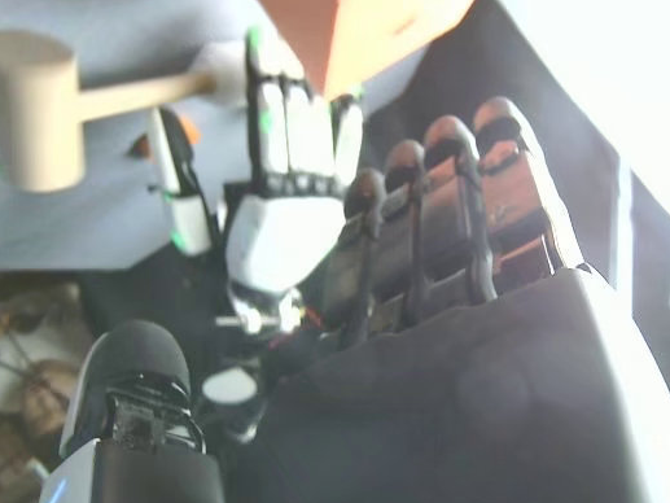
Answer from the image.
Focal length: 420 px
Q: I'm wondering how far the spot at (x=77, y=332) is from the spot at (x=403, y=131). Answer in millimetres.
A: 1010
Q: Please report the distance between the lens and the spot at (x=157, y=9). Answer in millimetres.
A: 268
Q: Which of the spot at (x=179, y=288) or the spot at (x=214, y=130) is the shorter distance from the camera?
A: spot at (x=214, y=130)
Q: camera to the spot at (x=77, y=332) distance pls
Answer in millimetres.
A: 1202
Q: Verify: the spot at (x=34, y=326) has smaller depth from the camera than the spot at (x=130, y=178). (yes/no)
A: no
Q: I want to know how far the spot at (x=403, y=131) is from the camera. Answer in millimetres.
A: 886
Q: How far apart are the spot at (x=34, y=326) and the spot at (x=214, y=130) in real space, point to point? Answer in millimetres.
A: 1036
